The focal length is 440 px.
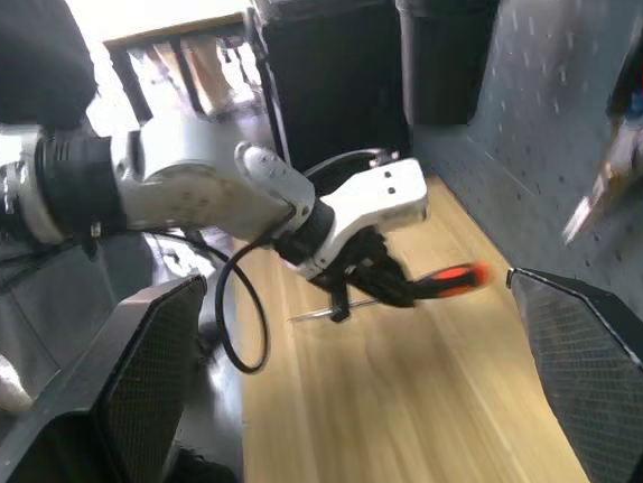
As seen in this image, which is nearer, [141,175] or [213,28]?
[141,175]

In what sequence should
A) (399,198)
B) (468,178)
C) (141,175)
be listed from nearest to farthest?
(141,175) < (399,198) < (468,178)

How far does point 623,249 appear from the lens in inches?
11.53

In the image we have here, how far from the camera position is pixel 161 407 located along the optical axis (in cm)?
7.6

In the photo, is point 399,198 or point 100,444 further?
point 399,198

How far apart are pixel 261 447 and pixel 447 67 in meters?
0.325

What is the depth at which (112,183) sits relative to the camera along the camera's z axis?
25.1 cm

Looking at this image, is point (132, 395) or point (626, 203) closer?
point (132, 395)

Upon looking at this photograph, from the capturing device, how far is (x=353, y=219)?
1.021 ft

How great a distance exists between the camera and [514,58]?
0.380m

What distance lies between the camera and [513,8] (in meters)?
0.370

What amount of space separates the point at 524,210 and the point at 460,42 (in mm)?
164

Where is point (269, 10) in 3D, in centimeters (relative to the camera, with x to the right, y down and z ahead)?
(-8.5, -37.9, 72.5)

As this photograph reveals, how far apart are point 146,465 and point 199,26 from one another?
1.279 metres

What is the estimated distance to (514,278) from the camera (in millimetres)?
107

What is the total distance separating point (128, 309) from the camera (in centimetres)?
7.8

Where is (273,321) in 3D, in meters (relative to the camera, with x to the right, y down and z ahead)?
(-0.048, 0.080, 0.442)

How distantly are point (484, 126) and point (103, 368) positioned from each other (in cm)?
45.8

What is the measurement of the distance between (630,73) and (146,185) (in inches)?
10.58

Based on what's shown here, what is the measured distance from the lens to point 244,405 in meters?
0.361

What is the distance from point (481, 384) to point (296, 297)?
20.2 cm

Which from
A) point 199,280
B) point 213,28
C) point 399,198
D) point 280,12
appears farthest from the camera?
point 213,28

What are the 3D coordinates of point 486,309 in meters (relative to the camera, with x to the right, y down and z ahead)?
(0.152, 0.063, 0.404)
